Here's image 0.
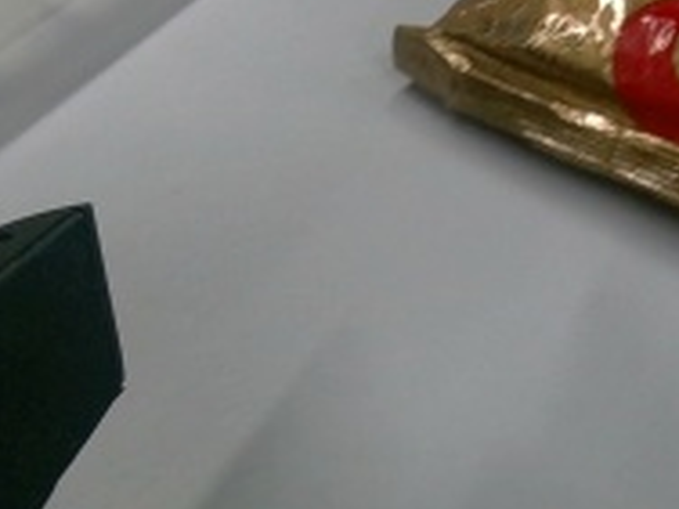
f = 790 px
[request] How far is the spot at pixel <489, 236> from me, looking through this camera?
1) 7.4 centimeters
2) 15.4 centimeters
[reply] 2
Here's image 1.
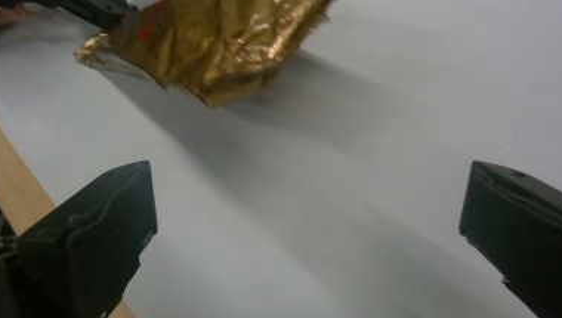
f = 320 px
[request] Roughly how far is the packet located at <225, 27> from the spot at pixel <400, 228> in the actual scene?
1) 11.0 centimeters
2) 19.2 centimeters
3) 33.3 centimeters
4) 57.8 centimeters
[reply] 1
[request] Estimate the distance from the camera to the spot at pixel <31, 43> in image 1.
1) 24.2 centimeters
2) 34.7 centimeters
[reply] 1
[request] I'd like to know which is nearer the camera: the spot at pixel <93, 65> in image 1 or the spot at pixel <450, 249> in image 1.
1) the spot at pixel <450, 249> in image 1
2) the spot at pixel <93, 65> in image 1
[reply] 1
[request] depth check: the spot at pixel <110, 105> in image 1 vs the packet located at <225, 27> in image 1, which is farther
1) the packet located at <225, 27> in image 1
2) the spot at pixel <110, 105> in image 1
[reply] 2
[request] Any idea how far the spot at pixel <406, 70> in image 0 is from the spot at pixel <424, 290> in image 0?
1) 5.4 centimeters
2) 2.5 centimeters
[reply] 1
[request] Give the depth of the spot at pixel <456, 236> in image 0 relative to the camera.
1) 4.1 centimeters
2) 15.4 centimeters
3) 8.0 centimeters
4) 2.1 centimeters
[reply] 2
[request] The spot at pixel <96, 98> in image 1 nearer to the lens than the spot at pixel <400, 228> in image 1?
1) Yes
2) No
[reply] 2
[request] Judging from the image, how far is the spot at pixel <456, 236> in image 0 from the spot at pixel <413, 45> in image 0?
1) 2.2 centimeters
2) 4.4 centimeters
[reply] 2
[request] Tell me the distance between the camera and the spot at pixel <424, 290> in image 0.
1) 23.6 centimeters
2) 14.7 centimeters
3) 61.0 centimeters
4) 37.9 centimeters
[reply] 2
